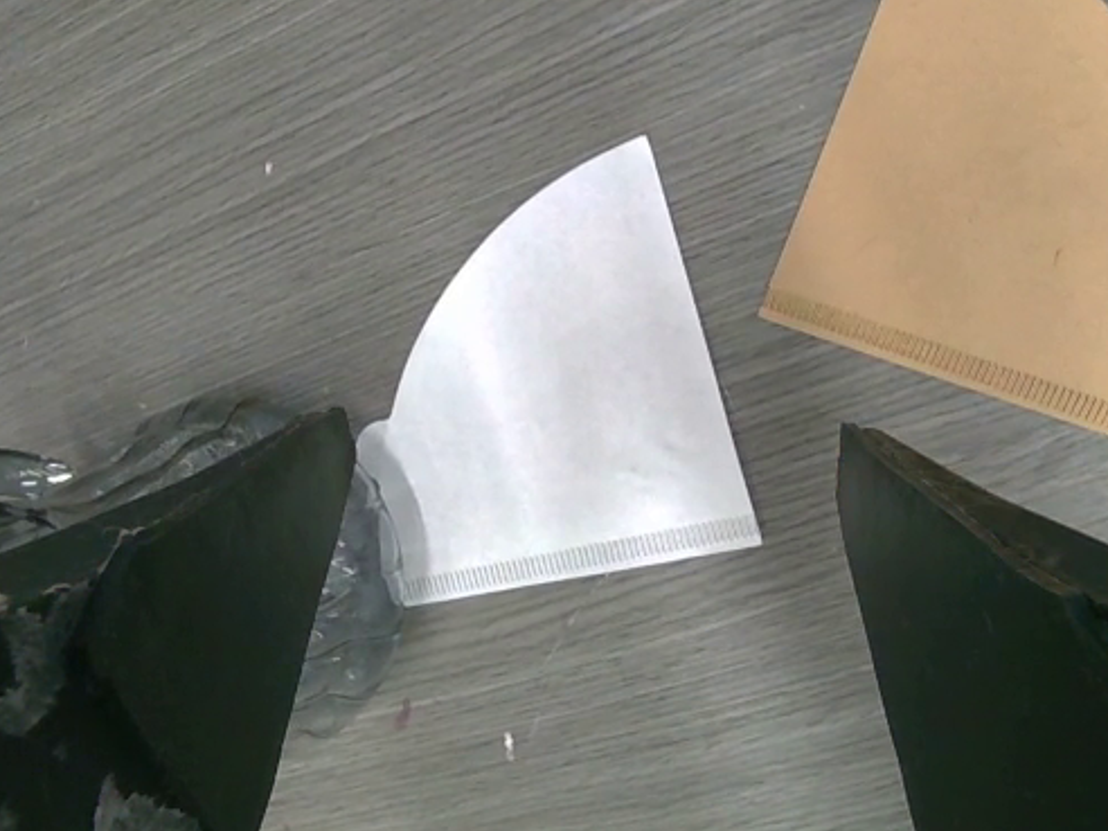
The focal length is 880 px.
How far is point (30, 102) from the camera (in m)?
0.302
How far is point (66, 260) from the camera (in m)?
0.299
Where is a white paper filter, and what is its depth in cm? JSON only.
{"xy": [552, 442], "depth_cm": 25.7}
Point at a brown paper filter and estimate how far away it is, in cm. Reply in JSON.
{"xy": [1010, 233], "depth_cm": 22.7}
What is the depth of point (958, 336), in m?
0.231
